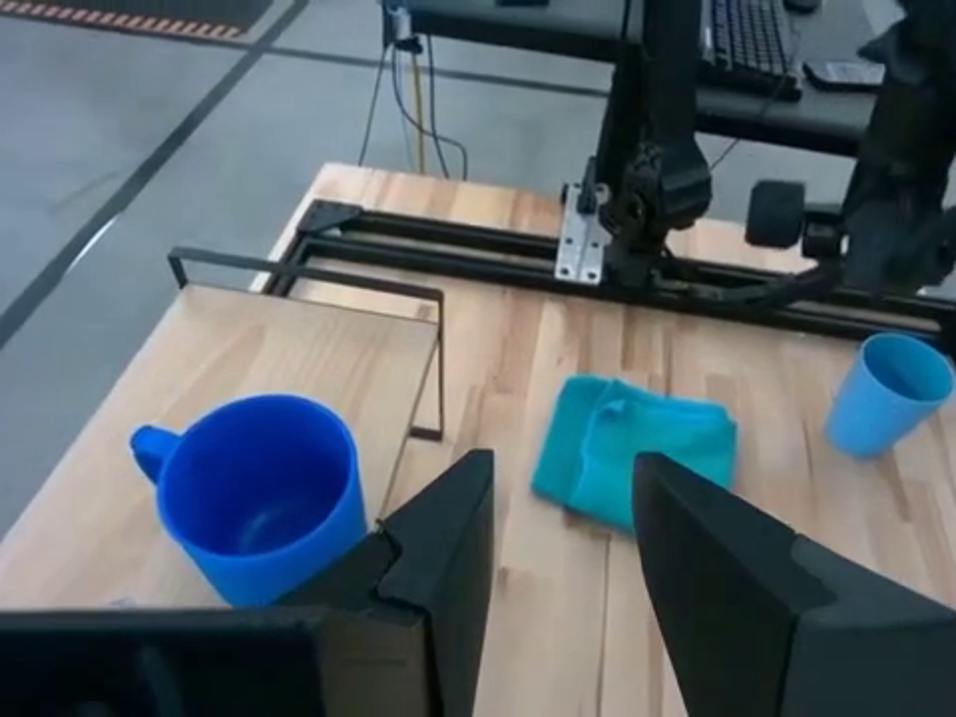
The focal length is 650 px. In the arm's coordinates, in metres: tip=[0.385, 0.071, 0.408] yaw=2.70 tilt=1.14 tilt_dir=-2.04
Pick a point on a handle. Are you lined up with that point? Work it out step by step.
Handle: at (154, 441)
Where the gripper would land if it went straight down: below the picture
Offset right in the picture ≈ -0.173 m
Offset up in the picture ≈ 0.129 m
Picture right, in the arm's axes = (cos(yaw), sin(yaw)) = (cos(2.70), sin(2.70)) = (-0.904, 0.427)
Picture up, in the arm's axes = (-sin(yaw), cos(yaw)) = (-0.427, -0.904)
Move = offset right × picture right + offset up × picture up = -0.173 × (-0.904, 0.427) + 0.129 × (-0.427, -0.904) = (0.101, -0.190) m
Goal = tip + move = (0.385, 0.071) + (0.101, -0.190) = (0.486, -0.119) m
Length of the move = √(0.101² + (-0.190)²) = 0.215 m
Lined up (within 0.02 m)? 0.215 ≥ 0.02, so no
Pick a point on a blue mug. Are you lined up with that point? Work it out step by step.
Blue mug: at (255, 477)
Where the gripper would land if it went straight down: below the picture
Offset right in the picture ≈ -0.132 m
Offset up in the picture ≈ 0.134 m
Picture right, in the arm's axes = (cos(yaw), sin(yaw)) = (cos(2.70), sin(2.70)) = (-0.904, 0.427)
Picture up, in the arm's axes = (-sin(yaw), cos(yaw)) = (-0.427, -0.904)
Move = offset right × picture right + offset up × picture up = -0.132 × (-0.904, 0.427) + 0.134 × (-0.427, -0.904) = (0.062, -0.178) m
Goal = tip + move = (0.385, 0.071) + (0.062, -0.178) = (0.447, -0.107) m
Length of the move = √(0.062² + (-0.178)²) = 0.188 m
Lined up (within 0.02 m)? 0.188 ≥ 0.02, so no
